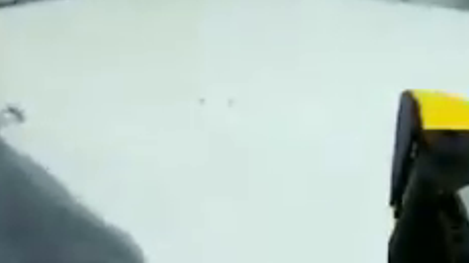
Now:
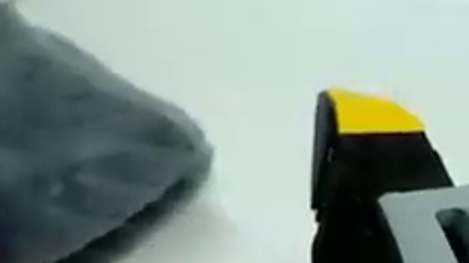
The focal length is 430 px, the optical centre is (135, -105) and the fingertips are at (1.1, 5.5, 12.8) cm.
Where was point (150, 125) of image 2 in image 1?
[100, 241]
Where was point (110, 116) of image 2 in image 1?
[66, 229]
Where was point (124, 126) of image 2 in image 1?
[77, 239]
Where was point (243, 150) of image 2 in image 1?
out of view
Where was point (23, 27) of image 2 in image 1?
[3, 148]
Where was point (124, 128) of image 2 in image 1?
[77, 240]
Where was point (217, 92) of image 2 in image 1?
[158, 224]
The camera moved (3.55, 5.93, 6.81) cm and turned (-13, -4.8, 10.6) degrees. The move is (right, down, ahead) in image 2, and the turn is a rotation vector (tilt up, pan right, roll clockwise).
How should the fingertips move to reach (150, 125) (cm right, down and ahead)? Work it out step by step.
In image 1: (100, 241)
Lens distortion: too large to triangulate
Depth by eye ~ 16.3 cm
Right of the camera ~ 0.6 cm
Down from the camera ~ 9.7 cm
Offset = (right, down, depth) - fingertips = (0.6, 9.7, 16.3) - (1.1, 5.5, 12.8) = (-0.5, 4.2, 3.5) cm
Would closing now pinch that exact spot? no
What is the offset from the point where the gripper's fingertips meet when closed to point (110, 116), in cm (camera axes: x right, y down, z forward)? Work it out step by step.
In image 1: (66, 229)
Lens distortion: too large to triangulate
Depth by eye ~ 16.7 cm
Right of the camera ~ -1.1 cm
Down from the camera ~ 9.5 cm
Offset = (right, down, depth) - fingertips = (-1.1, 9.5, 16.7) - (1.1, 5.5, 12.8) = (-2.2, 4.0, 3.9) cm
Would closing now pinch that exact spot? no
